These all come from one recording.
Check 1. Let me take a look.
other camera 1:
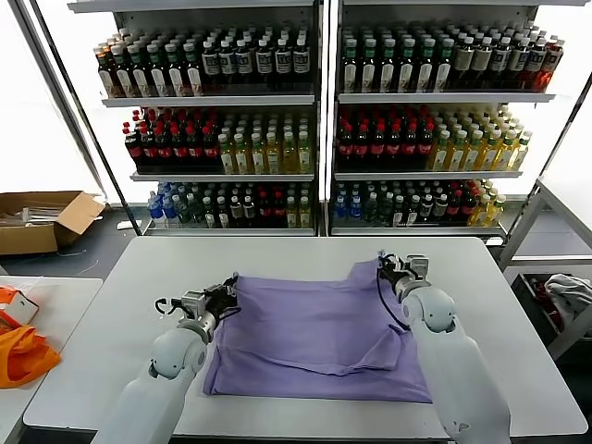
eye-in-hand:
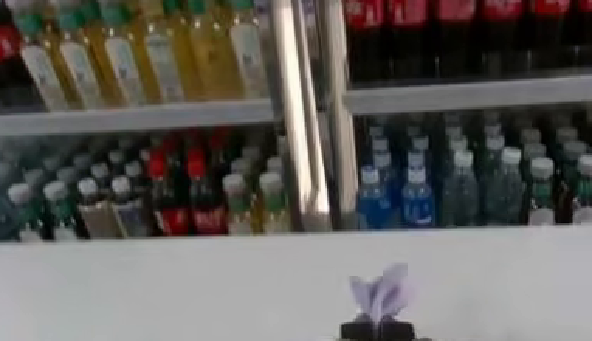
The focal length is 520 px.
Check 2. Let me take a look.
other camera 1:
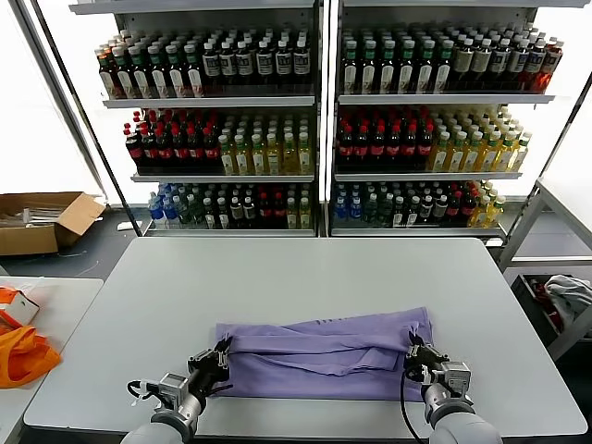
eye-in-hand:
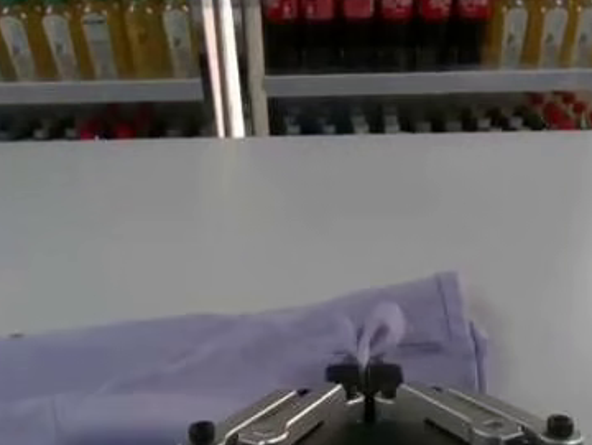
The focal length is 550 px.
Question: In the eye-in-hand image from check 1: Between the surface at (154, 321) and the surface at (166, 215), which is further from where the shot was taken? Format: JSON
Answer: {"value": "surface at (166, 215)"}

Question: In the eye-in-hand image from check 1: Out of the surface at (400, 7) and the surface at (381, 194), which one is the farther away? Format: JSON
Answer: {"value": "surface at (381, 194)"}

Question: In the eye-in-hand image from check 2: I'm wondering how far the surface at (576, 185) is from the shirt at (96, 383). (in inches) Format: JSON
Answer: {"value_in": 14.9}

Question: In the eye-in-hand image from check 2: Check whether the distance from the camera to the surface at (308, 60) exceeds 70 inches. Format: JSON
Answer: {"value": false}

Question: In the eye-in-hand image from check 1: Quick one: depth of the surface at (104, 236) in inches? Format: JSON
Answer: {"value_in": 39.9}

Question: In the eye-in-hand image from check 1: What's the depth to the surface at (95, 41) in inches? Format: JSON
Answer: {"value_in": 35.9}

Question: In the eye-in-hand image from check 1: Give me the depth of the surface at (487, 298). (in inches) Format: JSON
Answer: {"value_in": 10.5}

